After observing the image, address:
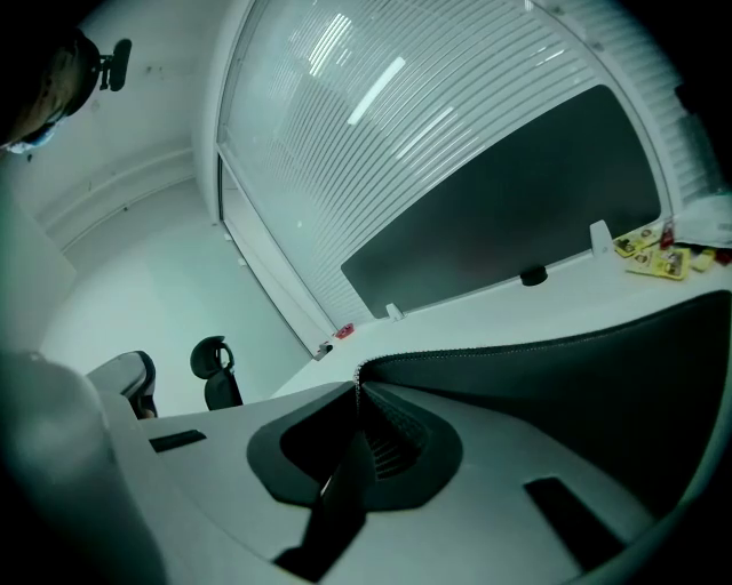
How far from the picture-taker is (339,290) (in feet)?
2.37

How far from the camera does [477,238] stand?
294 millimetres

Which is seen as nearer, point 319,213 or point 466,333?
point 466,333

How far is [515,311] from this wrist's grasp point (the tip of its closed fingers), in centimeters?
28.8

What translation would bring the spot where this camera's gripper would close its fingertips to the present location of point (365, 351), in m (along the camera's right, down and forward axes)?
(0.012, 0.110, 0.371)

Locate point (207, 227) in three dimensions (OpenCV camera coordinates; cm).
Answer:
(-159.3, -68.0, 134.3)

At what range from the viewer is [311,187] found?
0.53m

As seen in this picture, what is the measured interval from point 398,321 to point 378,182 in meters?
0.40

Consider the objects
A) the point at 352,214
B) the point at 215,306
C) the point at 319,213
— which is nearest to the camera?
the point at 352,214

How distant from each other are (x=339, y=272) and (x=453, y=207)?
464 mm

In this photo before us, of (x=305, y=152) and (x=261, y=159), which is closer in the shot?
(x=305, y=152)

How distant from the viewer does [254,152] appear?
61.2cm

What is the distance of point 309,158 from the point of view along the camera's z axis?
18.42 inches

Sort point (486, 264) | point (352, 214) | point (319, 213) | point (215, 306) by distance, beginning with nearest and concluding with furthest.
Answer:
point (486, 264) < point (352, 214) < point (319, 213) < point (215, 306)

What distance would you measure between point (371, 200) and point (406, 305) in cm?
31.4

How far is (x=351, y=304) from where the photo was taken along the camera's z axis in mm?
714

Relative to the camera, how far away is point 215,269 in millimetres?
1318

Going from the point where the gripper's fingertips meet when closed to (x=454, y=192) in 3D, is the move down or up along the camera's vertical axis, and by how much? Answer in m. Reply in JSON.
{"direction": "up", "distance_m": 0.245}

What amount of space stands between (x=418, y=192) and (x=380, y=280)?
0.26 meters

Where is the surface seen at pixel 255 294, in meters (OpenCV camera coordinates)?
(-1.022, -0.001, 1.483)

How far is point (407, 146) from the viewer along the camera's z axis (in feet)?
1.00

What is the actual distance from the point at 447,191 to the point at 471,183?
0.155 feet

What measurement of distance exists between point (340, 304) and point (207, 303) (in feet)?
4.40

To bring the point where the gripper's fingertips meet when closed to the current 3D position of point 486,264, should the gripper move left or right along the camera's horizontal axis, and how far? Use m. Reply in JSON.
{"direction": "right", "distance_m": 0.259}

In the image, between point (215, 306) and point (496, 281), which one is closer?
point (496, 281)

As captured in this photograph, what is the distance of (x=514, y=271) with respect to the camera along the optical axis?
278mm

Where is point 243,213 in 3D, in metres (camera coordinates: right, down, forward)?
(-1.030, -0.695, 1.221)
